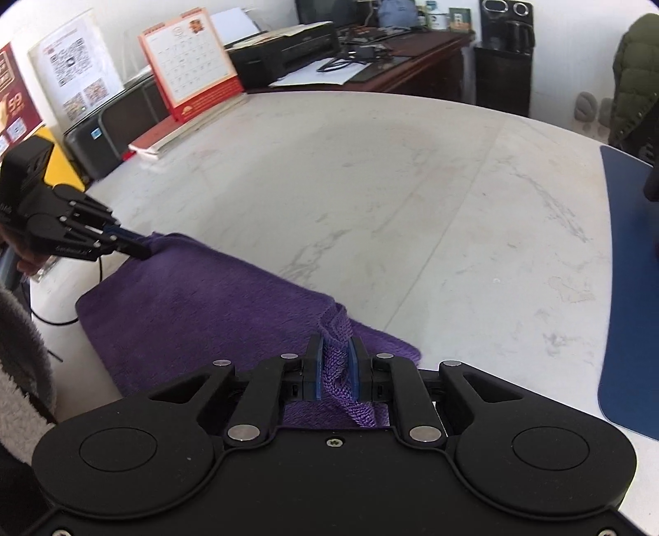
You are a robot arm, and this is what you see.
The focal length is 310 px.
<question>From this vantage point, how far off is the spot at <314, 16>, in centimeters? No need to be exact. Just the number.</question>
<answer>106</answer>
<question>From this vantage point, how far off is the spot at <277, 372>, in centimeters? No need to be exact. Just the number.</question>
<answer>9</answer>
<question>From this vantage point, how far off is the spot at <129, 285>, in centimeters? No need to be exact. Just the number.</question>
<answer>28</answer>
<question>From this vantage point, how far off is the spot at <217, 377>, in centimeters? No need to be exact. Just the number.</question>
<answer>8</answer>
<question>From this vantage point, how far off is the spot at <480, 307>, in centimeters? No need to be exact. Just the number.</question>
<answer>20</answer>
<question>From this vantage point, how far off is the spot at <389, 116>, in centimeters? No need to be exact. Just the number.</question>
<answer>42</answer>
